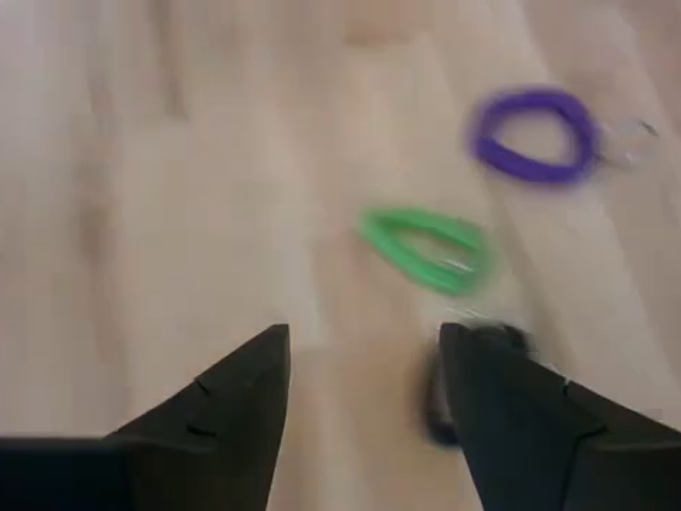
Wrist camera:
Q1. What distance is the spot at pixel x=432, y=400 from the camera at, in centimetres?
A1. The spot at pixel x=432, y=400 sits 19.4 cm from the camera.

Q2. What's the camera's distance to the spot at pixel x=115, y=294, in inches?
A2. The spot at pixel x=115, y=294 is at a depth of 8.5 in.

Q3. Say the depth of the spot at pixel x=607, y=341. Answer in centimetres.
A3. From the lens, the spot at pixel x=607, y=341 is about 19.5 cm away.

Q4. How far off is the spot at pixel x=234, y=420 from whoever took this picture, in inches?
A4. From the viewpoint of this photo, the spot at pixel x=234, y=420 is 2.4 in away.

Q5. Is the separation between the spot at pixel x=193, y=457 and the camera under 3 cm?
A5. no

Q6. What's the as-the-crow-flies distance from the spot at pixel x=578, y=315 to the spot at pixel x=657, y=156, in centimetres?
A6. The real-world distance between the spot at pixel x=578, y=315 and the spot at pixel x=657, y=156 is approximately 8.2 cm.

